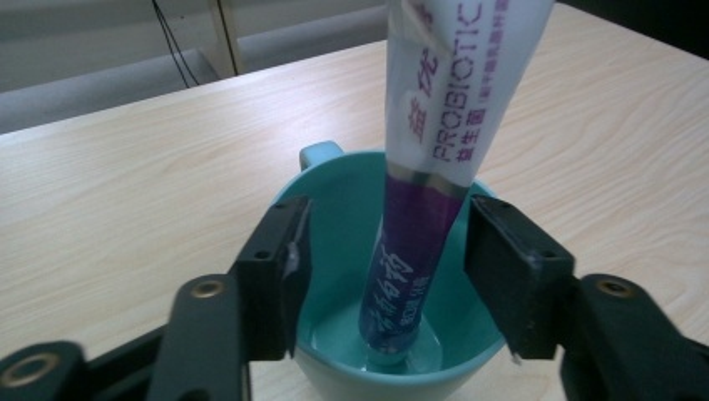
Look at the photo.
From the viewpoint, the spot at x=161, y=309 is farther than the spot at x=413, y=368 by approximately 0.029 m.
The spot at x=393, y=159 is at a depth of 0.081 m.
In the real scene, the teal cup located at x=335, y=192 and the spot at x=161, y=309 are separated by 0.134 m, point to point.
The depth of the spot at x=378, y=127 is 0.321 m.
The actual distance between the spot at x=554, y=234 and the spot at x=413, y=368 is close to 0.140 m.
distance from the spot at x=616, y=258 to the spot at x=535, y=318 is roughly 0.209 m
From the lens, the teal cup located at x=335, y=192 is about 0.148 m away.
